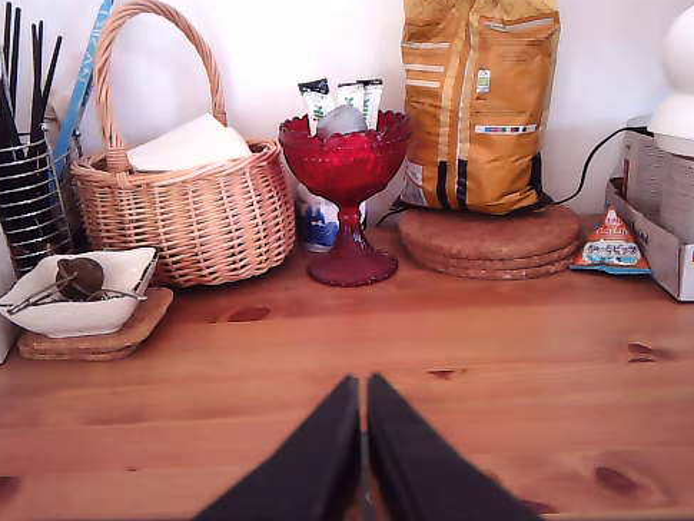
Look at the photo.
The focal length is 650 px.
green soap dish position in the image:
Green soap dish not found
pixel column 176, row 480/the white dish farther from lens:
The white dish
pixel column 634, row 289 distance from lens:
56.7 centimetres
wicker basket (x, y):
column 182, row 211
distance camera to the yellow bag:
61.2 centimetres
